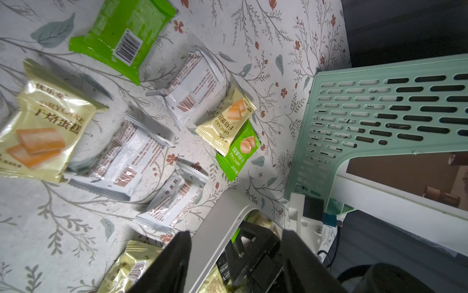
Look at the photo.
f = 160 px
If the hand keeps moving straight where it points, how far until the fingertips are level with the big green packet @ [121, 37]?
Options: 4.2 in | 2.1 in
4.2 in
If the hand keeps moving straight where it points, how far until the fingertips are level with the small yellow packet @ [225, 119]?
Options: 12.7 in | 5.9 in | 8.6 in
5.9 in
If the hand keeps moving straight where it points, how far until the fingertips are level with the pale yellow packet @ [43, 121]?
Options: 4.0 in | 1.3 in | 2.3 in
2.3 in
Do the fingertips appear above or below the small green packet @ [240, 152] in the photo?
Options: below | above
below
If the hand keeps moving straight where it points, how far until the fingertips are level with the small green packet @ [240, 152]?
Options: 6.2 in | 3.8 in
6.2 in
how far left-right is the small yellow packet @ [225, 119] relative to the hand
left: 0.4 in
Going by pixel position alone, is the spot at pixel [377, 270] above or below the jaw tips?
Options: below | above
below
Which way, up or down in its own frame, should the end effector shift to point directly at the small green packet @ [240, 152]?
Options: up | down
down
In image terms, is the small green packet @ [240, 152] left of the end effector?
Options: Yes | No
No
